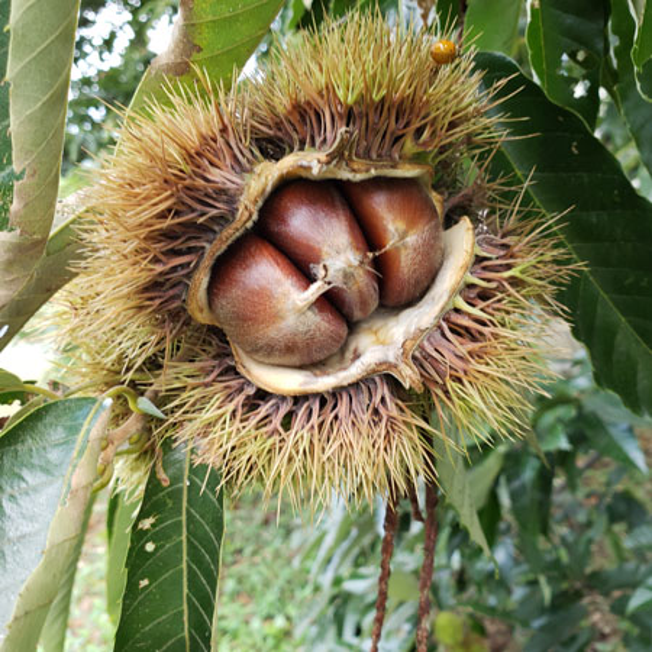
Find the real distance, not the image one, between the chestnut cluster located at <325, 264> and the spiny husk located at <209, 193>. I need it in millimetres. It comes to 26mm.
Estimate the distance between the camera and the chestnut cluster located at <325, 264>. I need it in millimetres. Maybe 192mm.
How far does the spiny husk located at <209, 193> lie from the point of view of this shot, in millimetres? 191mm or so.
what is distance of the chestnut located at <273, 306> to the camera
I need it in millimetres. Its depth is about 192mm.
